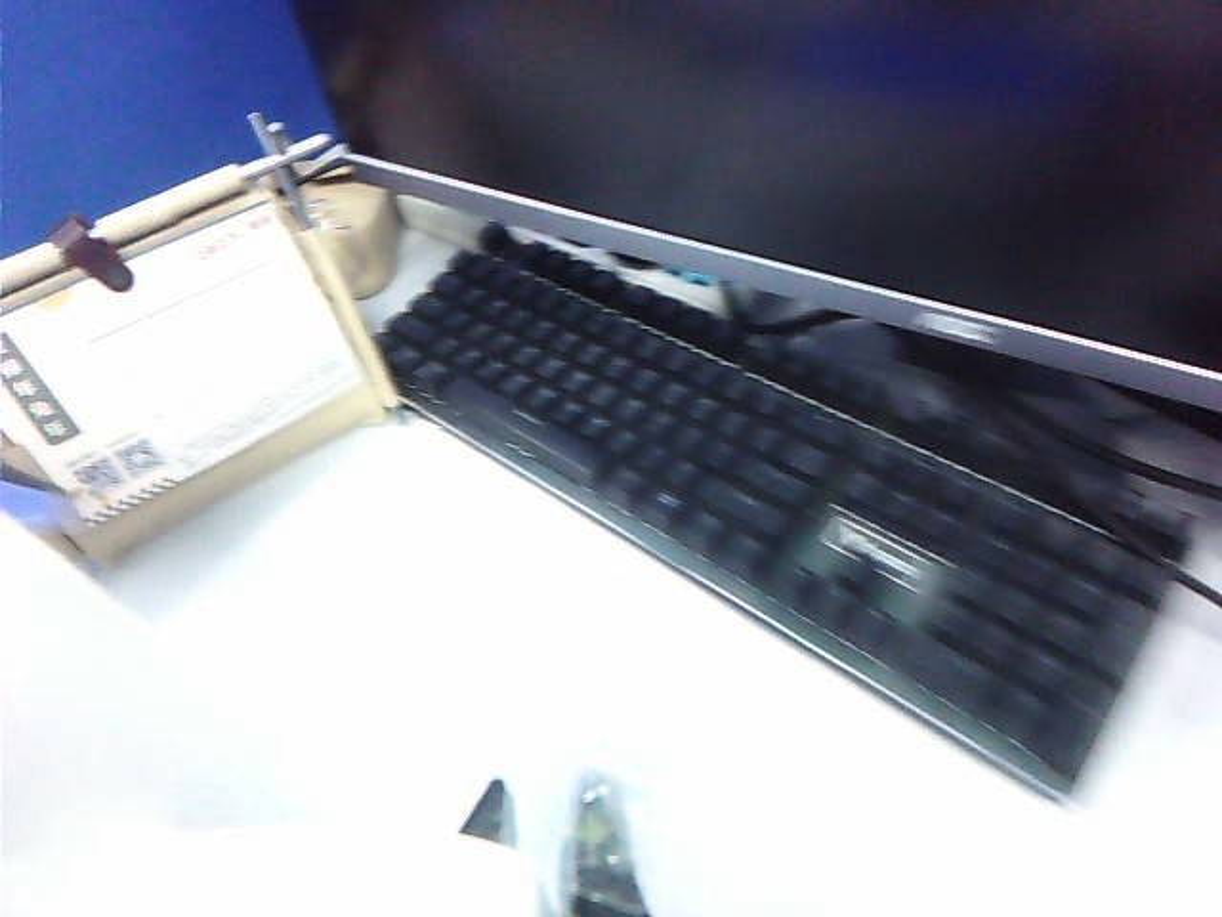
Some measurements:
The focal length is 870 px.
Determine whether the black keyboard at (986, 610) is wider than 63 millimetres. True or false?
true

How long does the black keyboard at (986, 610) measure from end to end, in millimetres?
421 millimetres

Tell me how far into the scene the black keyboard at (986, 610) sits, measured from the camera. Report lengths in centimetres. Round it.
37 centimetres

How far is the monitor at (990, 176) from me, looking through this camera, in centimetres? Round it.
29 centimetres

